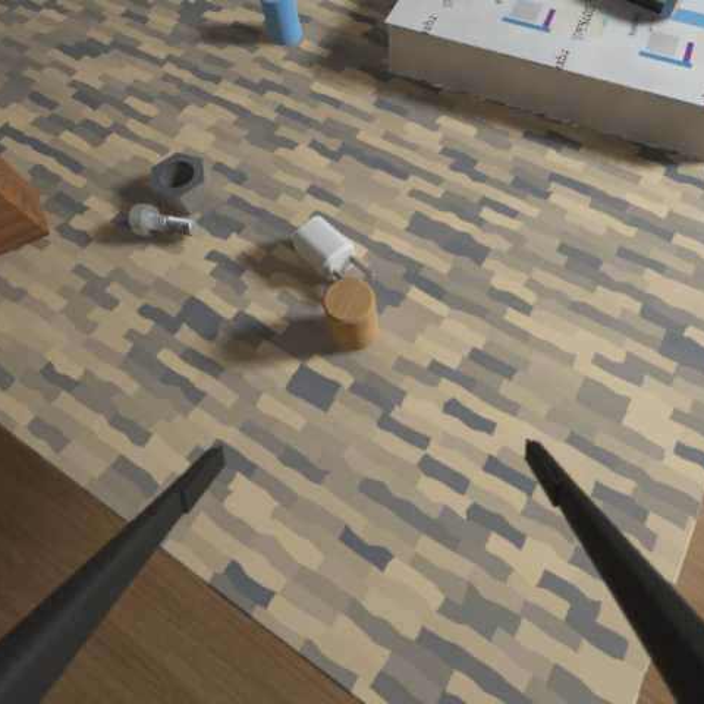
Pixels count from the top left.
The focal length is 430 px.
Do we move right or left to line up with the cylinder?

left

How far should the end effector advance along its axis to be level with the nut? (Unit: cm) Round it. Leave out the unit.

20

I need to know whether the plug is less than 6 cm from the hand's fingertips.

no

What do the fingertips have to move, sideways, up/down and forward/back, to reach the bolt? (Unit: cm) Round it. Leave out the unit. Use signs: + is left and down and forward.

(+14, -6, +17)

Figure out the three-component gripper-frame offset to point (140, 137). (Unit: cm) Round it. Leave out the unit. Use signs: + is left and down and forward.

(+17, -12, +23)

